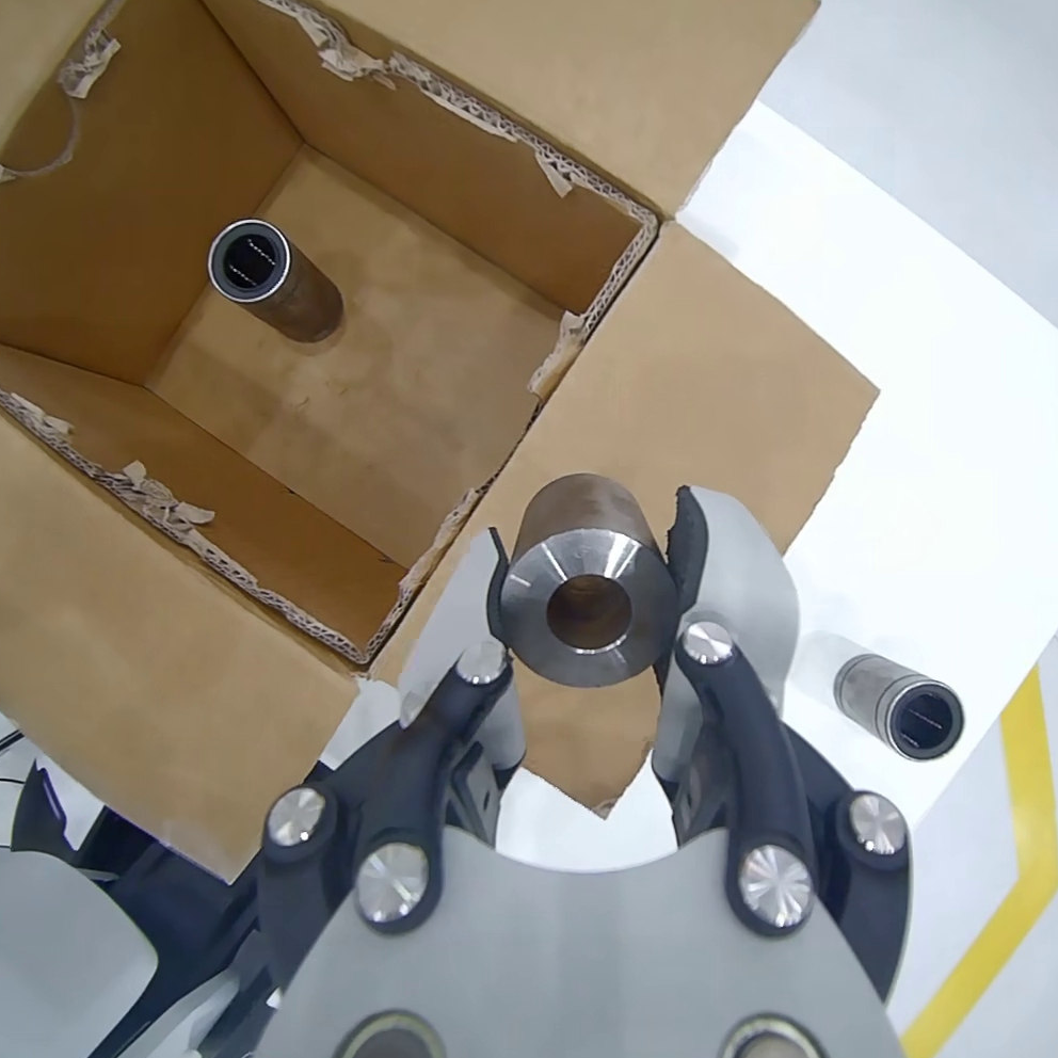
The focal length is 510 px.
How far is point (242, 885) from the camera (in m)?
0.60
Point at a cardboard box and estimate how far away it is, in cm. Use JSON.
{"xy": [199, 519], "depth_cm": 22.7}
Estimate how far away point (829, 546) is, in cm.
36.9
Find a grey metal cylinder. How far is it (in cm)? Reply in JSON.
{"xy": [256, 266], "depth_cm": 31.1}
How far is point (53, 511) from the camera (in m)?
0.21
